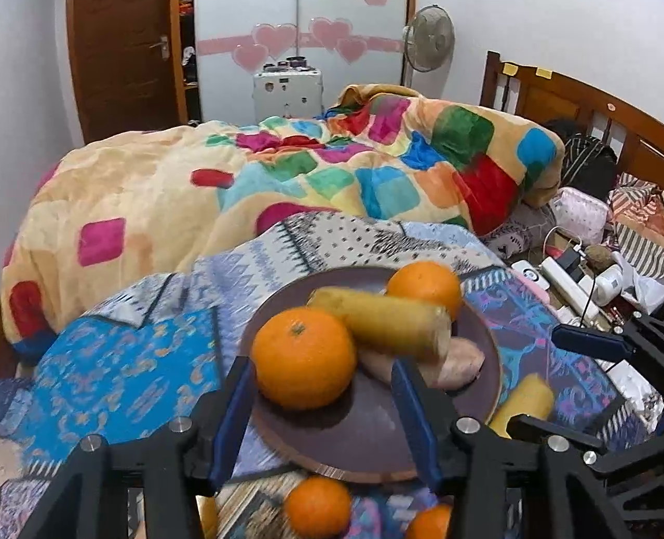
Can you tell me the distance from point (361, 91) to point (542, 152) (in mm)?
654

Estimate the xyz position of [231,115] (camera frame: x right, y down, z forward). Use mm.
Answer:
(-612, -956, 1744)

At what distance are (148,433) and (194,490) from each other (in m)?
0.17

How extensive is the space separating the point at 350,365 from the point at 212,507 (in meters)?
0.12

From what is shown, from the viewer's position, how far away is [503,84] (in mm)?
1248

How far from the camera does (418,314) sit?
0.627 feet

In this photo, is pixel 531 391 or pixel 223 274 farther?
pixel 223 274

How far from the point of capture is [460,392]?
0.20 m

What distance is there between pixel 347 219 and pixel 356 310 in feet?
0.88

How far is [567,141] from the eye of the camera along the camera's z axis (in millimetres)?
860

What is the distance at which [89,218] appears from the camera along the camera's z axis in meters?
0.43

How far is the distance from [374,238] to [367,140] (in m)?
0.57

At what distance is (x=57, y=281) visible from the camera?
399 mm

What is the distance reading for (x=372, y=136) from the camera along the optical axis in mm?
869

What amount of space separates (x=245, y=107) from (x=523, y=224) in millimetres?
1720

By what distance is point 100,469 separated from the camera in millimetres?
49

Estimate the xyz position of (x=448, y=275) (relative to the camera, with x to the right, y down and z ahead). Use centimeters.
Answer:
(9.1, 0.4, 23.8)

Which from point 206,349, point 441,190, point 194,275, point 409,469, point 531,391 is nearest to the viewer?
point 409,469

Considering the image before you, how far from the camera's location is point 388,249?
397 millimetres

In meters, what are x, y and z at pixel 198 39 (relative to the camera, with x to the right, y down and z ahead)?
(-0.763, -1.353, 1.382)

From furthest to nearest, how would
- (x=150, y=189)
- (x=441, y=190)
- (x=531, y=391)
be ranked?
(x=441, y=190) → (x=150, y=189) → (x=531, y=391)

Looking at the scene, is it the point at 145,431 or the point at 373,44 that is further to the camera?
the point at 373,44

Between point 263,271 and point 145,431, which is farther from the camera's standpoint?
point 263,271
